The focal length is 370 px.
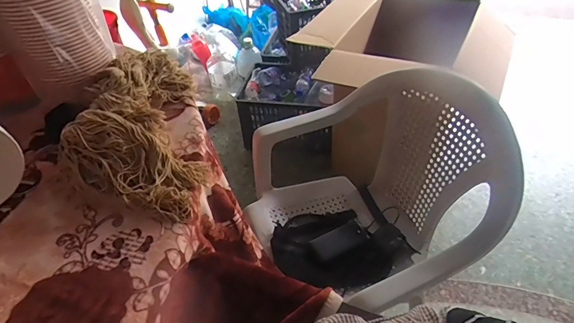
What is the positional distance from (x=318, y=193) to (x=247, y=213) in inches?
8.43

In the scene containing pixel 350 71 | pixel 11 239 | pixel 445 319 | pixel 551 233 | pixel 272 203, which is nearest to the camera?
pixel 445 319

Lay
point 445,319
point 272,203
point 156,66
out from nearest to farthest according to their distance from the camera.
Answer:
point 445,319 < point 156,66 < point 272,203

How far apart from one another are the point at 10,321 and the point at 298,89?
53.98 inches

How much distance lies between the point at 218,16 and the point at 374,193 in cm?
196.1

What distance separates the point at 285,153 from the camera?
1.71m

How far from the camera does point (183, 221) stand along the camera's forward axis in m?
0.57

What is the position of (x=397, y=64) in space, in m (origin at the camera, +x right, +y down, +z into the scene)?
(0.310, -0.272, 1.037)

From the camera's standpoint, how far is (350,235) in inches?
37.55

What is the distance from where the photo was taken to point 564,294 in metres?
1.20

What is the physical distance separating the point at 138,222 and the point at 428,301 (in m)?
1.01

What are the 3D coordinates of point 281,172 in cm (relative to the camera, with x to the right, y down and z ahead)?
(-2.4, 5.0, 173.4)

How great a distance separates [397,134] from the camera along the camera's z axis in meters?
0.95

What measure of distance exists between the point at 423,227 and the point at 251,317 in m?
0.53

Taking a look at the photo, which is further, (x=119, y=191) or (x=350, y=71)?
(x=350, y=71)

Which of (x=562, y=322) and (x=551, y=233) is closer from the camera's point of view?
(x=562, y=322)

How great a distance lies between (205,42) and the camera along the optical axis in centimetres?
213.0

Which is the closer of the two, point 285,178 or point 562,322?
point 562,322

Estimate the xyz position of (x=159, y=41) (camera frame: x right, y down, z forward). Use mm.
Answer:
(-567, -532, 1638)

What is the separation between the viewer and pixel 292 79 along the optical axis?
1.73 meters

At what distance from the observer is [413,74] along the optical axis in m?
0.83

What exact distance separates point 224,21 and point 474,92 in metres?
2.16

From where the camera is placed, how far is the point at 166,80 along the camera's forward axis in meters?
0.80
